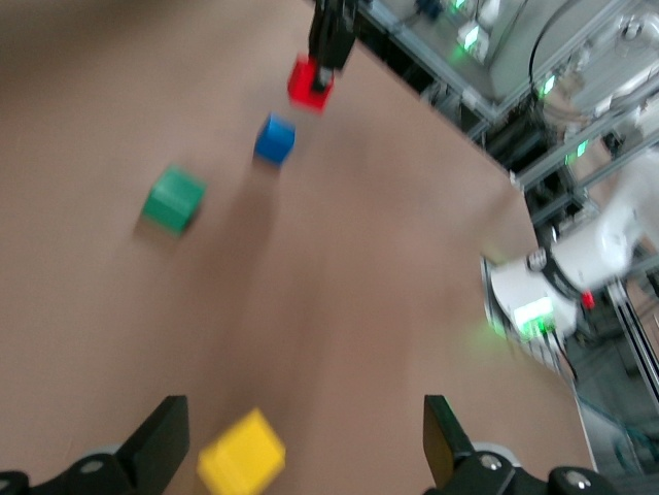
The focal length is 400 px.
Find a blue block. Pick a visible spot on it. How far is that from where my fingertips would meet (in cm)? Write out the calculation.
Where the fingertips would meet: pixel (307, 403), depth ≈ 16.4 cm
Blue block: pixel (275, 141), depth ≈ 62.0 cm
Ahead = object depth − fingertip depth = 62.0 − 16.4 = 45.6 cm
Right of the fingertips ≈ -7.9 cm
Down from the fingertips ≈ -23.3 cm
Straight-line distance = √(ahead² + right² + down²) = √(45.6² + (-7.9)² + (-23.3)²) = 51.8 cm
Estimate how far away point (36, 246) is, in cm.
39.0
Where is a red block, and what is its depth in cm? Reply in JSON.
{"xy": [301, 81], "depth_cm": 54.8}
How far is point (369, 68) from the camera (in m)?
1.19
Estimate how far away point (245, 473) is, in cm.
34.2
